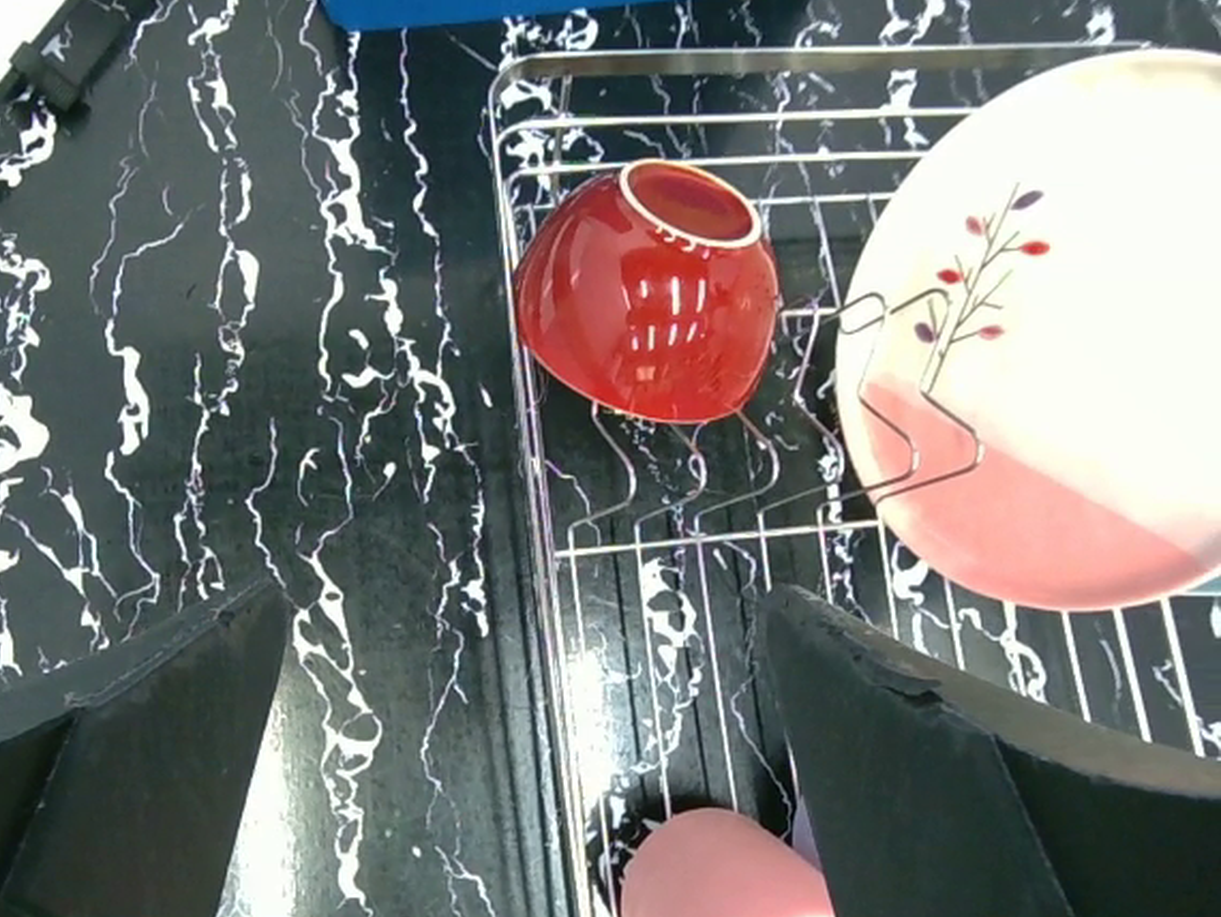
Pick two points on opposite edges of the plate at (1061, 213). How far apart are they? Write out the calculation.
Real size ≈ 20.6 cm
Edge pixels: (1028, 82), (1028, 605)
Apparent size = 605 - 82 = 523 px
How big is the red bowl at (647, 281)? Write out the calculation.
Real size ≈ 10.3 cm
Edge pixels: (527, 252), (774, 323)
Apparent size = √((774 - 527)² + (323 - 252)²) = 257 px
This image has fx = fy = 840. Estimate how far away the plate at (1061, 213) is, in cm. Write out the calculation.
Distance = focal length × real size / apparent size = 840 × 20.6 / 523 = 33.1 cm
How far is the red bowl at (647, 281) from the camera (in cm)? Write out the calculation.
Distance = focal length × real size / apparent size = 840 × 10.3 / 257 = 33.7 cm
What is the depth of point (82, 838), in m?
0.08
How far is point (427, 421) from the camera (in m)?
0.41
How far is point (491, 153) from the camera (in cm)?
43.8
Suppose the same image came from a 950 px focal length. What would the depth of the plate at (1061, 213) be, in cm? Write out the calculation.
Distance = focal length × real size / apparent size = 950 × 20.6 / 523 = 37.4 cm
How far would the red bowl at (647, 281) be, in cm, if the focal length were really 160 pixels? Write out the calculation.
Distance = focal length × real size / apparent size = 160 × 10.3 / 257 = 6.4 cm
